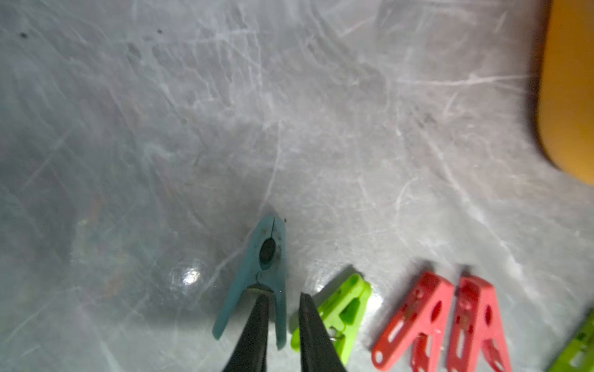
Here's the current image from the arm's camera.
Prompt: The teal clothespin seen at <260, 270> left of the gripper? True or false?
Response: true

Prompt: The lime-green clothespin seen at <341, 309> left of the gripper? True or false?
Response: false

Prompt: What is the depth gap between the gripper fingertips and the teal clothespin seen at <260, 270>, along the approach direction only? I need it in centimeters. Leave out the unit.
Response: 1

